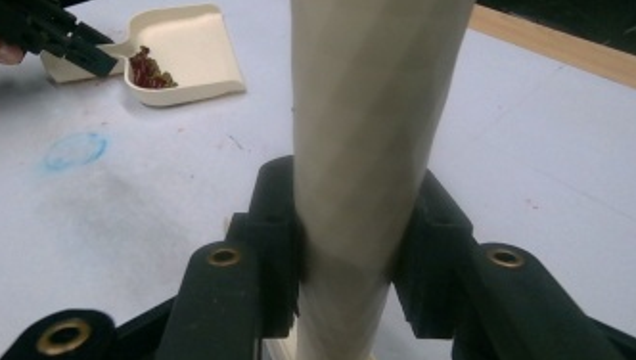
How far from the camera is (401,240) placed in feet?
0.280

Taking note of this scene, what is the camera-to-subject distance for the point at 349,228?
0.078 metres

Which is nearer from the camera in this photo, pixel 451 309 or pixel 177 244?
pixel 451 309

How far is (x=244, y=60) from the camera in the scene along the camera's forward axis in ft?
1.380

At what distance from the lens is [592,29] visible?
1594 mm

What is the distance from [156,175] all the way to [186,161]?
0.025 meters

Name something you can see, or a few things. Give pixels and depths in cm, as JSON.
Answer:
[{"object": "dustpan", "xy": [181, 56], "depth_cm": 43.1}]

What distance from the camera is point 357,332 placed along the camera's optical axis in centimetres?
10.2

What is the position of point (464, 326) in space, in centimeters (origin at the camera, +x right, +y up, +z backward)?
(2.6, -2.6, -7.4)

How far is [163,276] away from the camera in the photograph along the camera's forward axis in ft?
0.819

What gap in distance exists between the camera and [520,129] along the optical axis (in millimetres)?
333

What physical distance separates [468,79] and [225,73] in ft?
0.753

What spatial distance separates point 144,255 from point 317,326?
7.58 inches

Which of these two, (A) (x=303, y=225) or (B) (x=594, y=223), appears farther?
(B) (x=594, y=223)

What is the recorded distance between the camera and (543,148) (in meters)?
0.317

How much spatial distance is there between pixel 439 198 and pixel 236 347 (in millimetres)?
52

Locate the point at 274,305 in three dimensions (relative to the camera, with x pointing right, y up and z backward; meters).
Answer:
(-0.008, -0.024, -0.081)

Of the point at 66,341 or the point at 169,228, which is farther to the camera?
the point at 169,228
